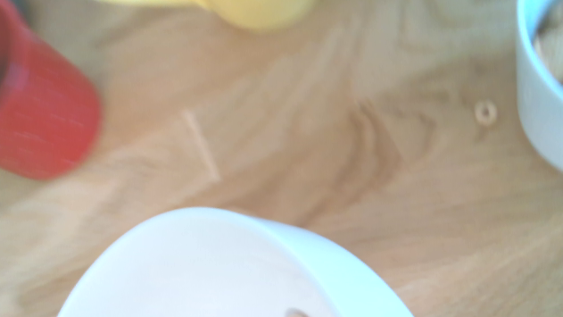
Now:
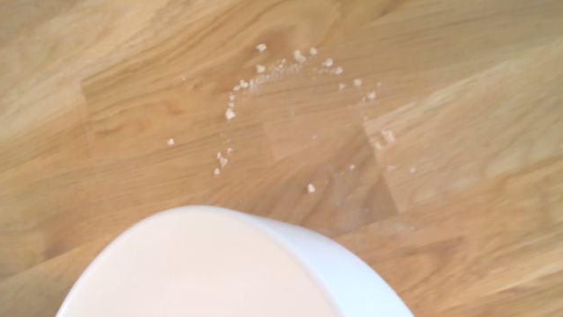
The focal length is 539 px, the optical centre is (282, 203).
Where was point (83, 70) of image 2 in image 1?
[15, 282]
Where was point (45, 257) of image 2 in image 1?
out of view
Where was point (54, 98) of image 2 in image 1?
out of view
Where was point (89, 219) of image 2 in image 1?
out of view
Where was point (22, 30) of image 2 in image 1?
out of view
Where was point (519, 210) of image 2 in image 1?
out of view
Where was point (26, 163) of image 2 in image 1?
out of view
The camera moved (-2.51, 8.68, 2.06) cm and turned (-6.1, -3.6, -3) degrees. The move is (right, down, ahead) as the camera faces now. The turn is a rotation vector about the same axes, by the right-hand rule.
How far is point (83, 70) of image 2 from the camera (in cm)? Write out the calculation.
Same point in image 1: (15, 282)
Lens distortion: small
With the camera's turn undone = (15, 282) rotated by (6.1, 3.6, 3) degrees = (56, 210)
Parallax in y = 210 - 70 = 140 px
Pixels from centre = 210 - 203 = 7 px
Depth = (focal length * move down - pixels from centre * move ahead) / parallax = (539 * 8.68 - 7 * 2.06) / 140 = (4678.52 - 14.42) / 140 = 4664.1 / 140 = 33.3 cm
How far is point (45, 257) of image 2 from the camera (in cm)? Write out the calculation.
Same point in image 1: out of view, so can't triangulate
Depth: about 32.2 cm
